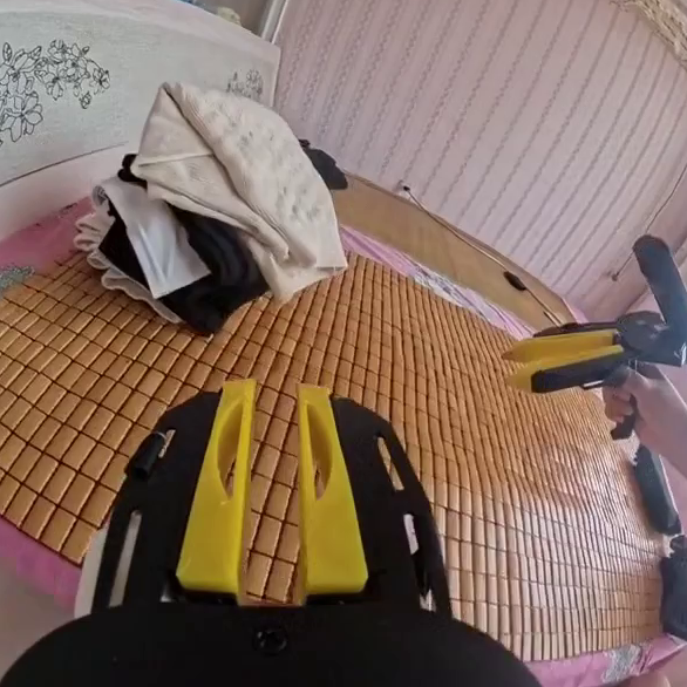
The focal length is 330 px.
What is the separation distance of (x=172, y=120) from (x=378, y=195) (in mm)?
1271

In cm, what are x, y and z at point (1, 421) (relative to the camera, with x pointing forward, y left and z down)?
(19.6, 32.2, 6.6)

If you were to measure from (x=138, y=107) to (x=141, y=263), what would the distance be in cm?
59.8

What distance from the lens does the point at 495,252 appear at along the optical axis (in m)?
1.65

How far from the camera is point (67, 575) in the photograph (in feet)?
0.50

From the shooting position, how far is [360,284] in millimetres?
704

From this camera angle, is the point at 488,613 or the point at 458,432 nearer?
the point at 488,613

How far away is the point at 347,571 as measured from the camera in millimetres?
59

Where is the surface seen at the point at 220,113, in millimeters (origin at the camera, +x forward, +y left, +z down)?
(300, 121, -258)

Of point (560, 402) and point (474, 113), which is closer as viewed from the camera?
point (560, 402)

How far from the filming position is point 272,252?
0.34 meters

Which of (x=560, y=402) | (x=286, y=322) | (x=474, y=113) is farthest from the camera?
(x=474, y=113)

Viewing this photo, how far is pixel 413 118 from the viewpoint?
1374 mm

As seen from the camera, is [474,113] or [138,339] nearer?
[138,339]

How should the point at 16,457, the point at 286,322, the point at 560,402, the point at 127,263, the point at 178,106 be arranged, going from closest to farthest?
the point at 16,457 < the point at 178,106 < the point at 127,263 < the point at 286,322 < the point at 560,402

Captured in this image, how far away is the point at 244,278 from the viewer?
321 mm

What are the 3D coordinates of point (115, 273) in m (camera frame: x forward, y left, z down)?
(0.359, 0.290, -0.099)

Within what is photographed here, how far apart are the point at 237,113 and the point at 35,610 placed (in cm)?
52.4

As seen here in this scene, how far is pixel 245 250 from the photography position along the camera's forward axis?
0.31 m

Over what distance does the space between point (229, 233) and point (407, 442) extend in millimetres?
347

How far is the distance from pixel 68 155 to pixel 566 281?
7.280 feet

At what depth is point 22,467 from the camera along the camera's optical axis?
185 mm

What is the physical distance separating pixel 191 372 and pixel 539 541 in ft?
1.86
